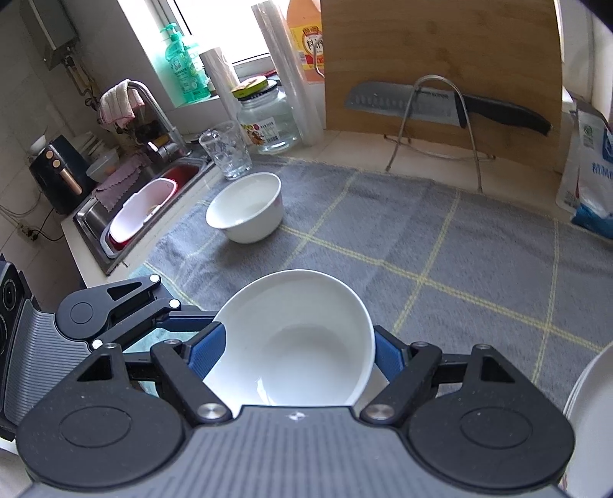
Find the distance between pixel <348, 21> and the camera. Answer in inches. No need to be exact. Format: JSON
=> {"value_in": 12}
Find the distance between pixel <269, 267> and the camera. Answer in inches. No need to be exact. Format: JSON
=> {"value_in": 14}
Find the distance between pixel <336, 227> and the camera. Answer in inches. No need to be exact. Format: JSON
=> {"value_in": 14}
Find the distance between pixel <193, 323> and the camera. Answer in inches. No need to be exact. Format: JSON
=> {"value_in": 8}
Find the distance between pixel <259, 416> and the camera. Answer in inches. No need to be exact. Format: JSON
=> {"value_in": 2}
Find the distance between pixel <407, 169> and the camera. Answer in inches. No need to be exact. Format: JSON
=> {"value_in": 15}
